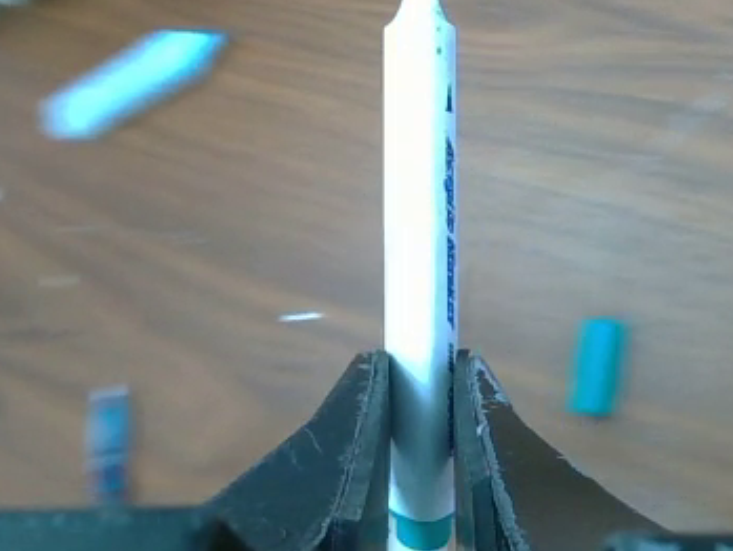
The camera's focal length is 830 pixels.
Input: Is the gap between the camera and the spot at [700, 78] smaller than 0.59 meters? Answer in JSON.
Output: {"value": true}
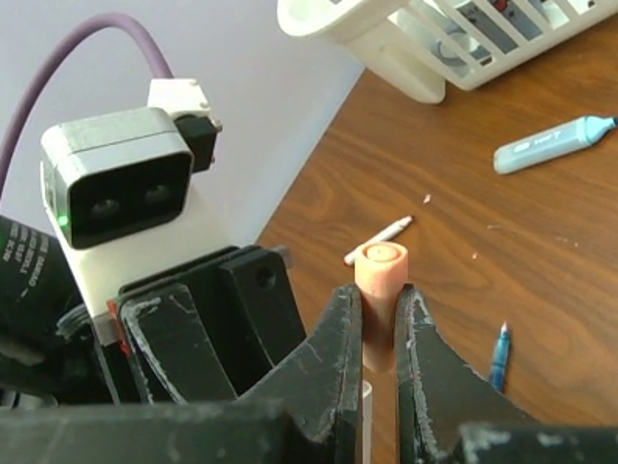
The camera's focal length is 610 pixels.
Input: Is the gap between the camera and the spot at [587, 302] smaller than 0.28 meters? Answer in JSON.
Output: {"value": false}
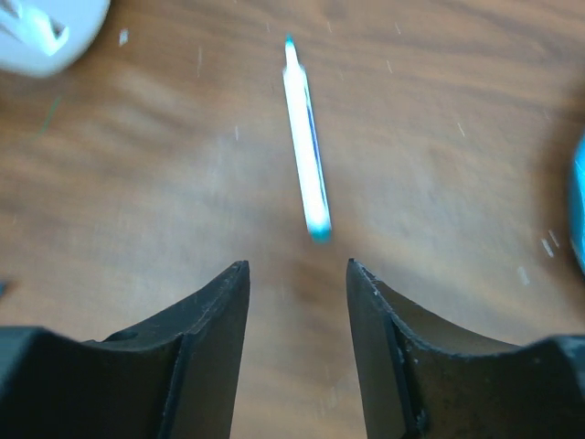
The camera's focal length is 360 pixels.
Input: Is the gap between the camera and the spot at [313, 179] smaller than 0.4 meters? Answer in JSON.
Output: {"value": true}
